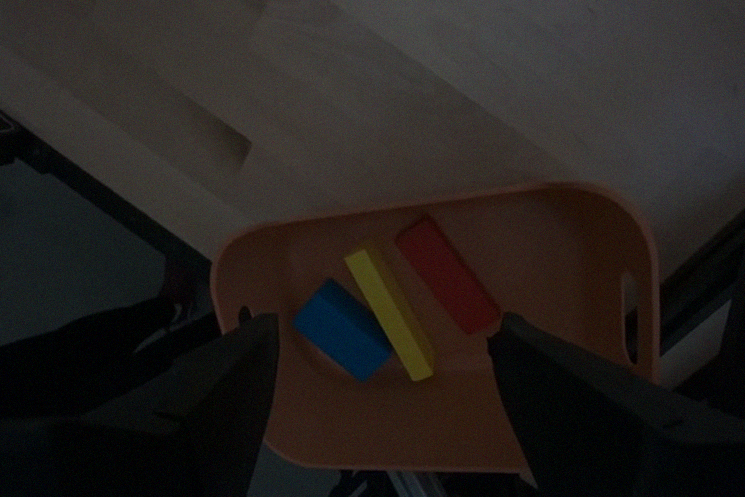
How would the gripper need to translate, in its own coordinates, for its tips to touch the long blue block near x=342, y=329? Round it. Left 1 cm, then down 9 cm, then forward 15 cm
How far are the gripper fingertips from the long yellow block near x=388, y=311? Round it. Approx. 16 cm
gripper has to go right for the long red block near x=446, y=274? Yes
